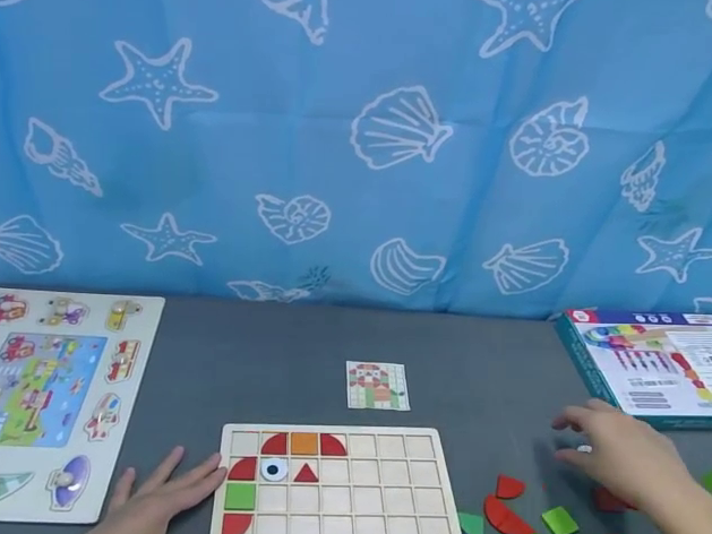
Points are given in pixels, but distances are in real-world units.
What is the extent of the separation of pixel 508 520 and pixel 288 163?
441mm

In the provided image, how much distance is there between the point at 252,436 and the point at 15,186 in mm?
399

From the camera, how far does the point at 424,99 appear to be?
0.512 metres

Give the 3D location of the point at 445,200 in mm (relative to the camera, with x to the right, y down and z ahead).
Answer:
(97, -80, 601)

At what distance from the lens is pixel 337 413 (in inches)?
22.53

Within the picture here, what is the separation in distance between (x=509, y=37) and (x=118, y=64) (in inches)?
13.39

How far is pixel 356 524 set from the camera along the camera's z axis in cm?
48.0

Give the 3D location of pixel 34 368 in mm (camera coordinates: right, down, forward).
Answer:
(-355, 126, 566)

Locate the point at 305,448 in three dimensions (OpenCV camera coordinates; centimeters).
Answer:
(-5.1, 20.2, 53.2)

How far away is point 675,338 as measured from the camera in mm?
679

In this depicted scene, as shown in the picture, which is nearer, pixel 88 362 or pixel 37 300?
pixel 88 362

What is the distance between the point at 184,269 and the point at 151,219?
0.094 metres

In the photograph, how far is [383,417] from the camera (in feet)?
1.896

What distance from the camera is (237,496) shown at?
19.03 inches

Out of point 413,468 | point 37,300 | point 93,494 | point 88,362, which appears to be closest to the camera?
point 93,494

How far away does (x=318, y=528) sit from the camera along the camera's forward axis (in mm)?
475

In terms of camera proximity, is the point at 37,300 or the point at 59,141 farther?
the point at 37,300

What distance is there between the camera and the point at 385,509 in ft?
1.622

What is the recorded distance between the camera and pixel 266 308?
70.1 centimetres

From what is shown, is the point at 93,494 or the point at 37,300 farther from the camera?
the point at 37,300

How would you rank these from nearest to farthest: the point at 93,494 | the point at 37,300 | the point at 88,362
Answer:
1. the point at 93,494
2. the point at 88,362
3. the point at 37,300

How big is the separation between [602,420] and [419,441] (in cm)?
17.4

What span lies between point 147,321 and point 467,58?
47.3 cm
